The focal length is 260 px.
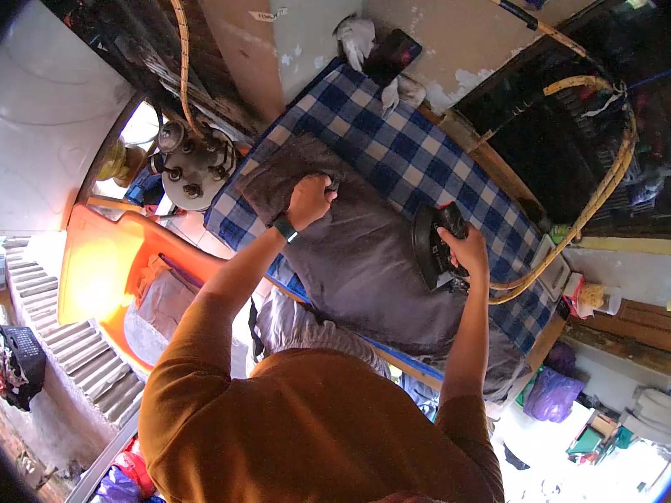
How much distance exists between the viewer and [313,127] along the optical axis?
508 mm

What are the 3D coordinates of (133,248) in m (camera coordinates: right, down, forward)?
(-0.718, -0.005, 0.714)

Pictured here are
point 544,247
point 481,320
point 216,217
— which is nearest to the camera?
point 481,320

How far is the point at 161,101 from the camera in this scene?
627 mm

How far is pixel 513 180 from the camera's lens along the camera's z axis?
0.593 meters

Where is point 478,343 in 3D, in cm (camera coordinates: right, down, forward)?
(24.1, 15.9, 37.1)

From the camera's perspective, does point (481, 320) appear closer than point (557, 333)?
Yes

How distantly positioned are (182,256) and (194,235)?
0.420 meters

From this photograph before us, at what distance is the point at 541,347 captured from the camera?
642 millimetres

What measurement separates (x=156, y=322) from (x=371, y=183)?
85.6cm

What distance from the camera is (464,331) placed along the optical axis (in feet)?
1.291

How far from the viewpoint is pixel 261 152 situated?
511 mm

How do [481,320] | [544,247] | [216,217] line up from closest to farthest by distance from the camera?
1. [481,320]
2. [216,217]
3. [544,247]

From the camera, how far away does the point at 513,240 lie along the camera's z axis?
0.584 m

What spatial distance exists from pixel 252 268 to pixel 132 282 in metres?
0.795

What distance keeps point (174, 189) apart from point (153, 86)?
0.413 meters

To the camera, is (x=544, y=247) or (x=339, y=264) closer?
(x=339, y=264)

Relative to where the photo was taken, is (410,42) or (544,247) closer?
(410,42)

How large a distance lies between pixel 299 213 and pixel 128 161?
1183mm

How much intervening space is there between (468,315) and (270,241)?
352 millimetres

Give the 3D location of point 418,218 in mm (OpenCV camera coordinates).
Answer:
(186, -74, 558)

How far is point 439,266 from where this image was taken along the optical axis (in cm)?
54.5

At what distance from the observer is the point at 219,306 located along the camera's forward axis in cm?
34.8
